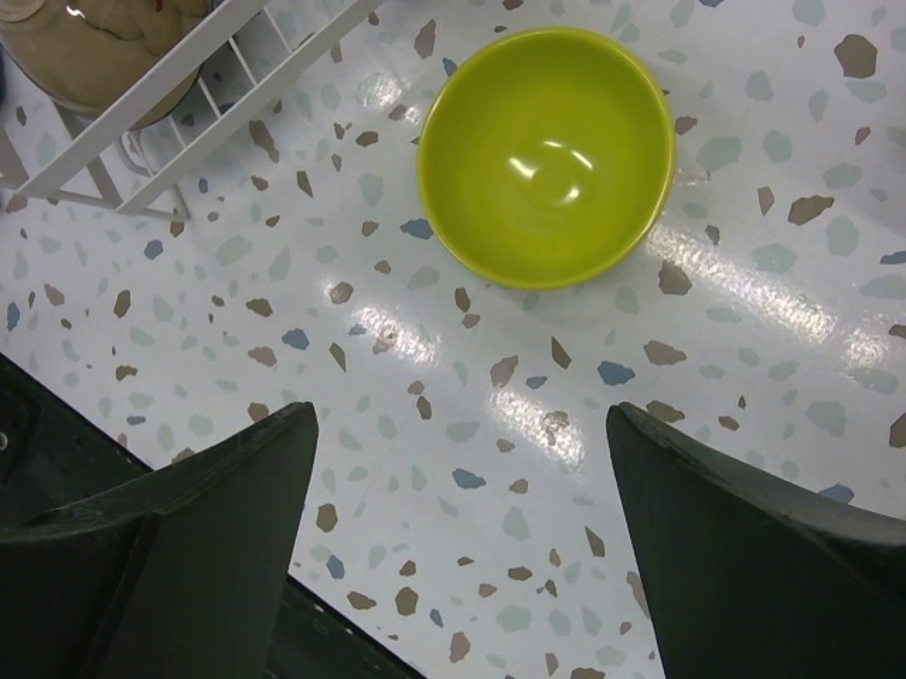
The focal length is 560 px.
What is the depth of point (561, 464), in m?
0.305
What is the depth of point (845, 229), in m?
0.260
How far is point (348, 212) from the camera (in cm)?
32.7
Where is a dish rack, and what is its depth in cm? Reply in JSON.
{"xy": [95, 142], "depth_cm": 24.6}
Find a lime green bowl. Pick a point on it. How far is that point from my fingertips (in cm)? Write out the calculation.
Where the fingertips would meet: pixel (458, 415), depth ≈ 14.9 cm
Lime green bowl: pixel (548, 142), depth ≈ 27.1 cm
Ahead = object depth − fingertip depth = 27.1 − 14.9 = 12.2 cm
Right of the fingertips ≈ 4.3 cm
Down from the fingertips ≈ -11.9 cm
Straight-line distance = √(ahead² + right² + down²) = √(12.2² + 4.3² + (-11.9)²) = 17.6 cm
